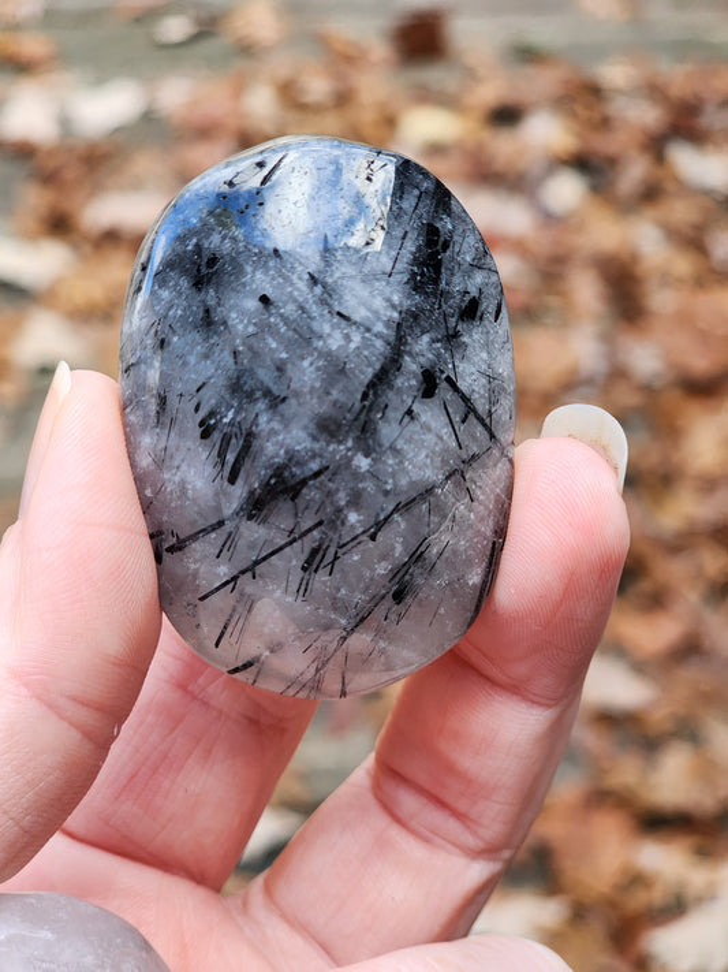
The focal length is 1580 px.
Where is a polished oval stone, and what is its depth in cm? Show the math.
Position in the image: (317, 416)
Endpoints: (305, 141), (333, 695)
Apparent size = √((333 − 305)² + (695 − 141)²) = 555 px
Physical size ≈ 6.0 cm
Depth = focal length × physical size / apparent size = 1580 × 6.0 / 555 = 17.1 cm
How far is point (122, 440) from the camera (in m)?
0.171
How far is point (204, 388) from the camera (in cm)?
16.9
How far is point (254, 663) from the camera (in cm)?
17.6
